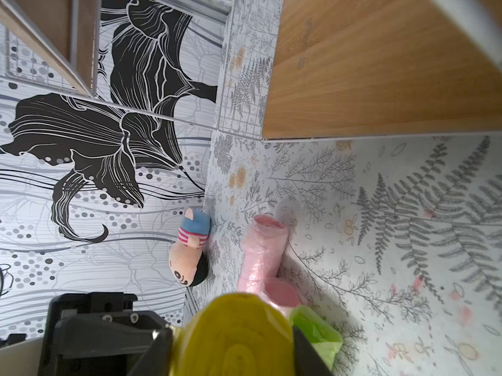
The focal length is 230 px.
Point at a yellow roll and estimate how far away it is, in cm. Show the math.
Location: (232, 375)
Opposite edges: (172, 354), (292, 354)
Size in pixels = 292 - 172 = 120 px
True size ~ 4.2 cm
Distance = focal length * true size / size in pixels = 230 * 4.2 / 120 = 8.1 cm
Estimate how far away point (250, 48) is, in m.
0.436
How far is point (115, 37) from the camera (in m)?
0.552
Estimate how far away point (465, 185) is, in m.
0.146
